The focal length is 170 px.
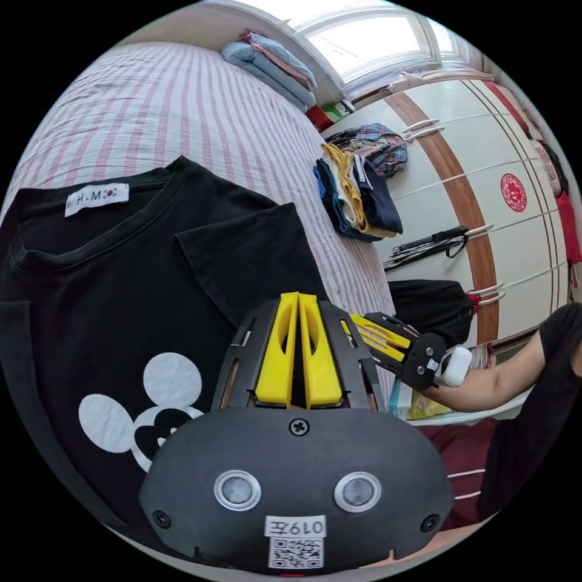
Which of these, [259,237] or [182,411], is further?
[259,237]

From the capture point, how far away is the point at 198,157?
0.149 meters

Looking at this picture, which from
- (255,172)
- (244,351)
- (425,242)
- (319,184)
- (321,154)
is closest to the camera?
(244,351)

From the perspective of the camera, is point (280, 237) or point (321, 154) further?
point (321, 154)

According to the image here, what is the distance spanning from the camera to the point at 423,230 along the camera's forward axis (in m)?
0.923

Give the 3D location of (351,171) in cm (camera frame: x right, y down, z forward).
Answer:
(15.4, -31.9, 36.4)

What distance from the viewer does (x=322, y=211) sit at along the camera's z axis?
0.377 m

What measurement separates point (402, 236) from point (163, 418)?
137.7 cm

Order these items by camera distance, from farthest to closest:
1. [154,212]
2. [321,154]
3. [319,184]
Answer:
[321,154], [319,184], [154,212]

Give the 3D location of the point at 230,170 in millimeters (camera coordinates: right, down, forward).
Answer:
(-86, -169, 187)

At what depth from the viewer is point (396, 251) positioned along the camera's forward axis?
107.0cm

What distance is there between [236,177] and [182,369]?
23.3cm

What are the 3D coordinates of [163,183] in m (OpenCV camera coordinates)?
(-0.123, -0.105, 0.113)

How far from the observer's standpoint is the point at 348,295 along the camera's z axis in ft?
1.157

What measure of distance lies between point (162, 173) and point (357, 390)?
229mm

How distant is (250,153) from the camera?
22.1 centimetres

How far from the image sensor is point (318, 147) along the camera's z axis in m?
0.497

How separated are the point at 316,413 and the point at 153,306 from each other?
126 mm

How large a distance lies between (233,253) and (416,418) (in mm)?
1892

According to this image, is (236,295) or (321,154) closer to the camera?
(236,295)

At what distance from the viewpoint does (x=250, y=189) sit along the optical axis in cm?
21.2

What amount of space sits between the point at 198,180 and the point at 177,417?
213 mm

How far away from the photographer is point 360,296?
40.2cm
